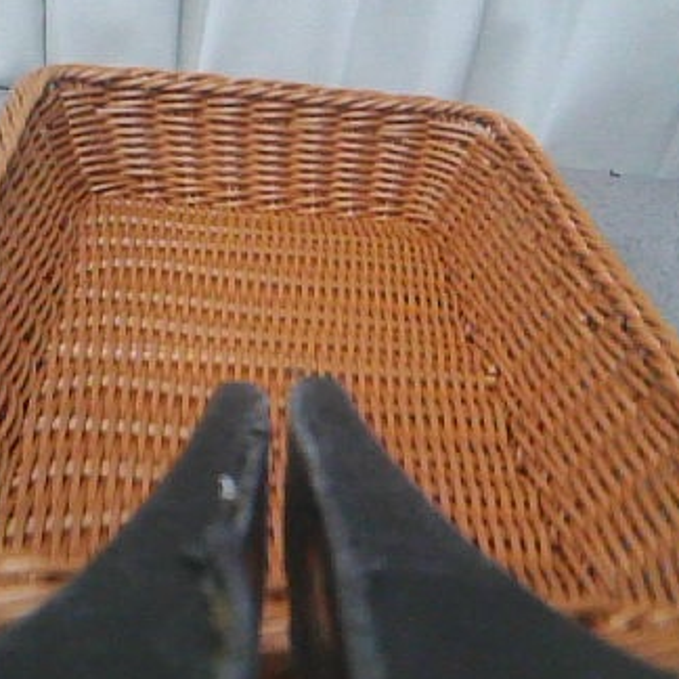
### How much reach is still needed along the approach axis to get level with the brown basket @ (x=317, y=313)? Give it in inches. Leave out the unit.
11.3

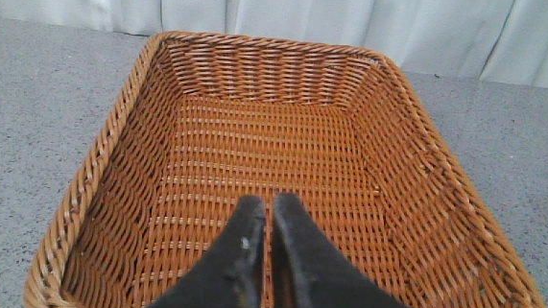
### How much reach is still needed along the approach axis to get level with the brown wicker basket @ (x=276, y=165)? Give it in inches. Leave out the unit.
10.0

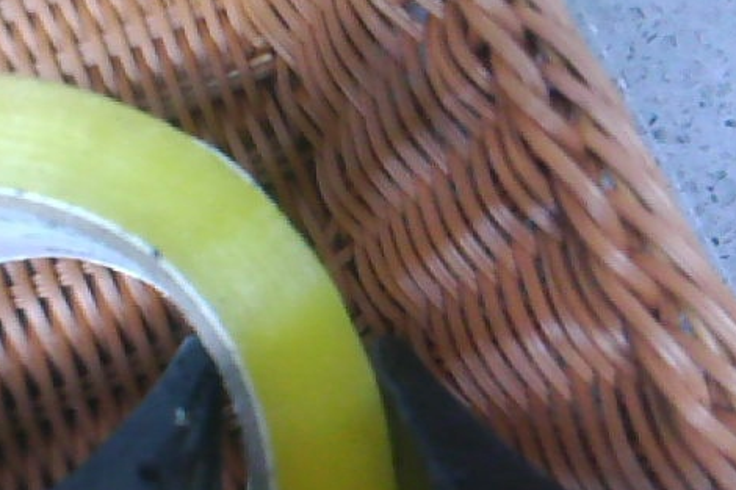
### How much reach is still needed along the approach axis to get level with the brown wicker basket @ (x=495, y=215)? Give it in inches. Leave out the unit.
0.9

